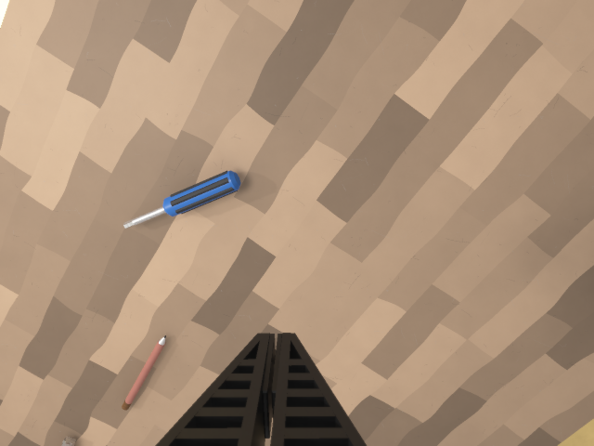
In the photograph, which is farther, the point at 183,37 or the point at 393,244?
the point at 393,244

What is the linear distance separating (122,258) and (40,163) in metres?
0.112

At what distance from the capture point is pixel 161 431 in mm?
467

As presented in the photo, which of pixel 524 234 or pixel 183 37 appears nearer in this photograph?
pixel 183 37

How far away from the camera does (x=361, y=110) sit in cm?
32.2

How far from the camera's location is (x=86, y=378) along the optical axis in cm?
44.8

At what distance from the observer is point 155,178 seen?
1.175 ft

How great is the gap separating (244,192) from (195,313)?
0.140 meters

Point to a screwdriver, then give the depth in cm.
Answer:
[193, 197], 34.2 cm

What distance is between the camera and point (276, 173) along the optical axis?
13.65 inches

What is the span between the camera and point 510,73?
0.303 metres

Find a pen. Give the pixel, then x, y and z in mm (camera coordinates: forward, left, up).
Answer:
[144, 373], at (428, 163, -160)

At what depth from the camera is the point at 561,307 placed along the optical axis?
36.7 centimetres

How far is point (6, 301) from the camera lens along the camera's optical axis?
0.421 metres

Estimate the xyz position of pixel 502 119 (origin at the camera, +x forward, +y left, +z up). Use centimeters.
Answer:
(31.5, -16.2, 8.1)

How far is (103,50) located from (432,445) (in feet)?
1.648

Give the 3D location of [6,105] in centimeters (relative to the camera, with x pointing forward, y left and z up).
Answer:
(34.7, 25.2, 10.2)

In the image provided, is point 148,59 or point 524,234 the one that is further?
point 524,234

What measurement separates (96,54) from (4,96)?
0.095m
